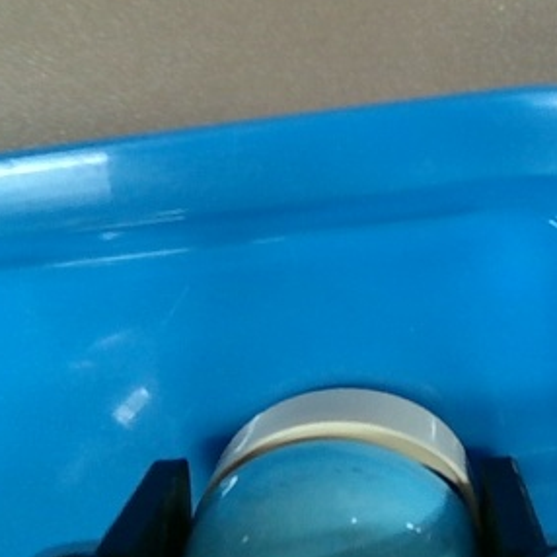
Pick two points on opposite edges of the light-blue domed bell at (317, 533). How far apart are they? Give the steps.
True size ≈ 5.2 cm
Endpoints: (191, 533), (480, 533)
Size in the image = 480 - 191 = 289 px
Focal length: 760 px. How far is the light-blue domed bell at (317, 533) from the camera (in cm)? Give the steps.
Distance = focal length × true size / size in the image = 760 × 5.2 / 289 = 13.7 cm
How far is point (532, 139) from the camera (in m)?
0.12
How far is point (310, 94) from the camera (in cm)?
15.1
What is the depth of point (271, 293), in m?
0.16
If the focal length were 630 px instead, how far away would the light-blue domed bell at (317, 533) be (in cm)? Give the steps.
Distance = focal length × true size / size in the image = 630 × 5.2 / 289 = 11.3 cm
